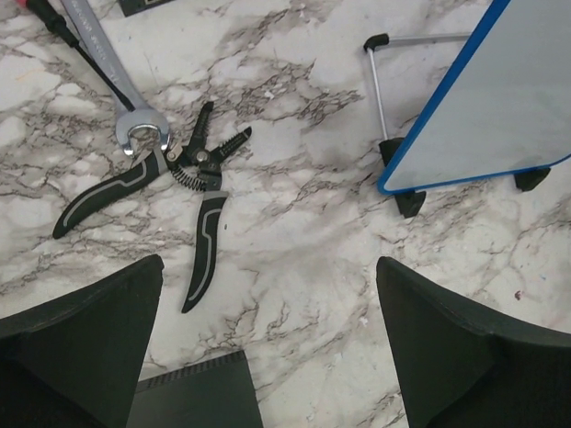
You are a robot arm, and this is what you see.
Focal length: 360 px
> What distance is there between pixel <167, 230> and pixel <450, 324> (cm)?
25.4 cm
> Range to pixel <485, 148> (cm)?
29.1 cm
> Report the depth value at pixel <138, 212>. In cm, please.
29.3 cm
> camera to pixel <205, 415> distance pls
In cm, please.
26.8 cm
